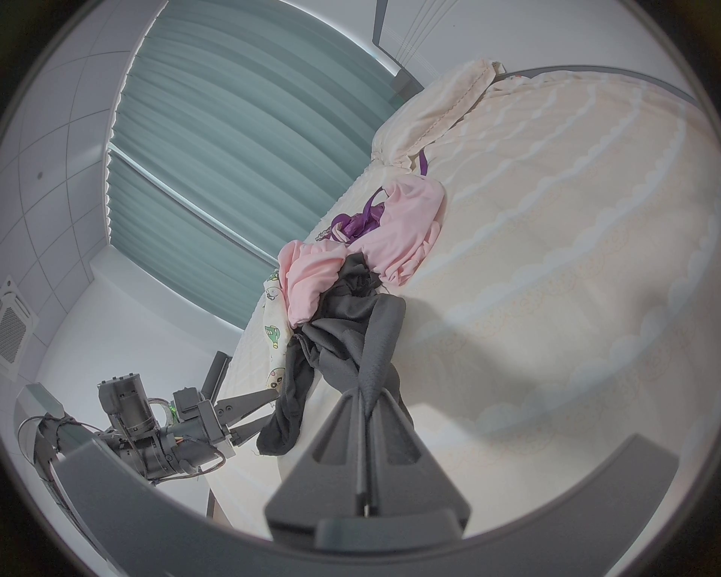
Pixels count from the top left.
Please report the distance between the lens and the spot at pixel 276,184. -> About 1.343 meters.
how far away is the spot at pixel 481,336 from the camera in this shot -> About 0.130 meters.
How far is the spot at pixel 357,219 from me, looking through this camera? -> About 0.391 meters.
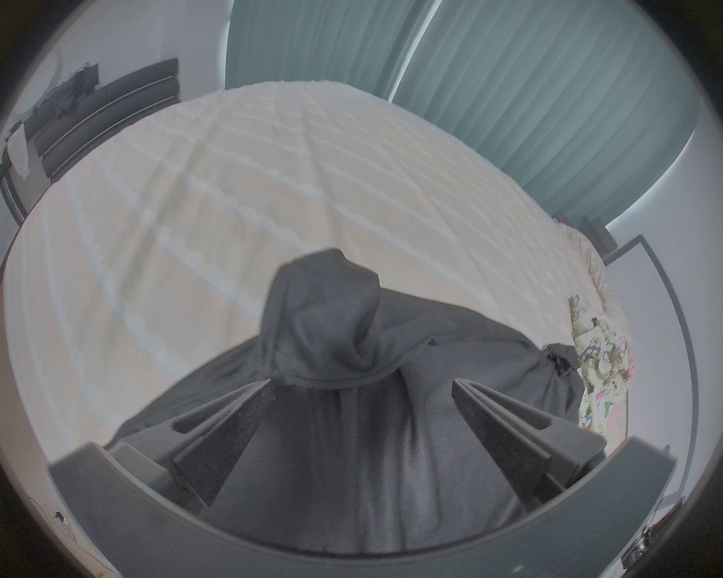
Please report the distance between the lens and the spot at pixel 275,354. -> About 0.120 meters.
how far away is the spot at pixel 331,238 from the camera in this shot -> About 0.198 meters.
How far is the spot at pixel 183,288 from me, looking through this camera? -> About 0.129 meters.
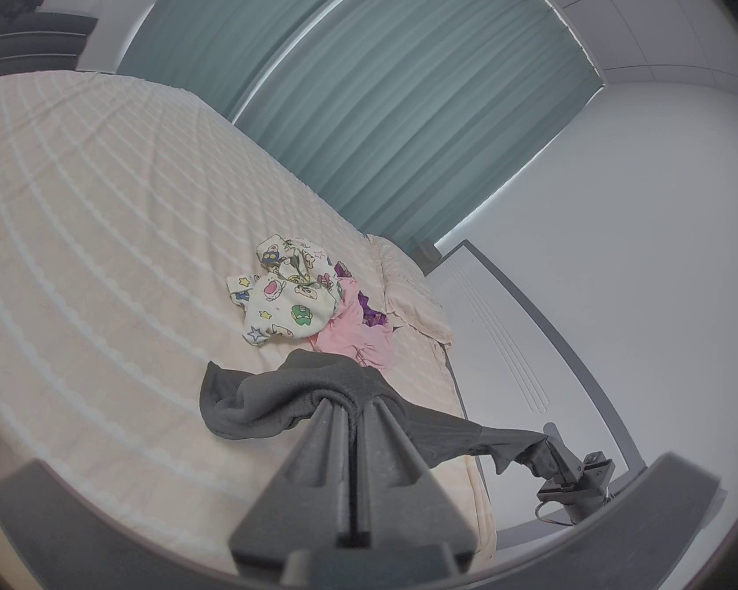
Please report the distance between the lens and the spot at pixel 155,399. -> About 0.196 meters.
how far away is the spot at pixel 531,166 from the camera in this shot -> About 1.343 meters.
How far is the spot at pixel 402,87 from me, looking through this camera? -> About 1.156 meters.
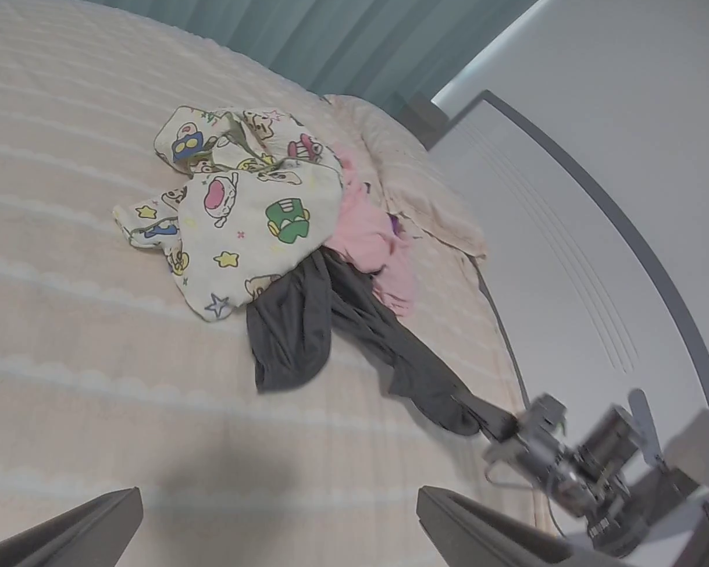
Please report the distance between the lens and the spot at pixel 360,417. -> About 0.310 meters.
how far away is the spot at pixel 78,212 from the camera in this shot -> About 0.212 meters.
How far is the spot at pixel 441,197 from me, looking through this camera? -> About 0.844 meters.
